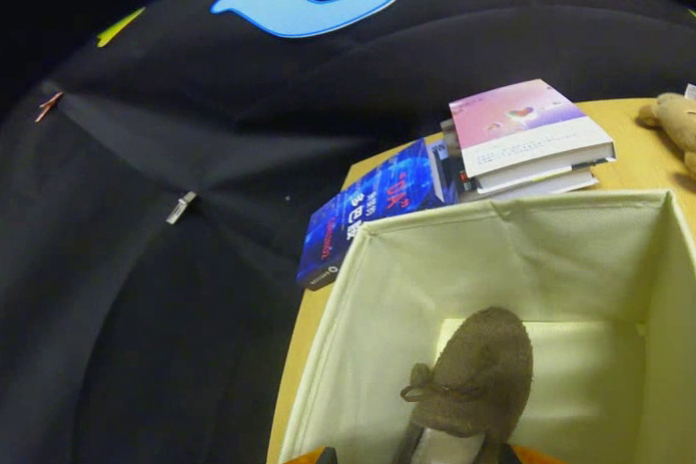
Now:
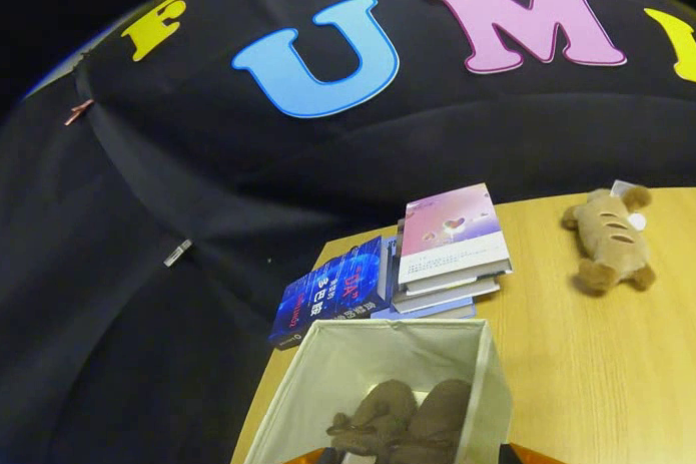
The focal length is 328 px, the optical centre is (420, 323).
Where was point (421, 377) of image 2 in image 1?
[533, 300]
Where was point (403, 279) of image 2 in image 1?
[471, 173]
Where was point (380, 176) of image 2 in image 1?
[407, 86]
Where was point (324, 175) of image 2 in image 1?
[340, 92]
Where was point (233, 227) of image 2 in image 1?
[241, 171]
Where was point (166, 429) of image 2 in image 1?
[194, 409]
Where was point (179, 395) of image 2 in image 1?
[204, 367]
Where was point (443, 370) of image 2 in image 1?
[571, 284]
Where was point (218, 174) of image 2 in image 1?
[214, 116]
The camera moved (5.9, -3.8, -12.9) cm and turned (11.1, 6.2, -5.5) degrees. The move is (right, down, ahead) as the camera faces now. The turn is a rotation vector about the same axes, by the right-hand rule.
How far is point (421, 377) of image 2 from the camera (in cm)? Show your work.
Match in image 1: (533, 300)
Lens distortion: too large to triangulate
Depth ≈ 37.6 cm
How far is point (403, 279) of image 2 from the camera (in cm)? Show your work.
Match in image 1: (471, 173)
Lens distortion: too large to triangulate
Depth ≈ 45.7 cm
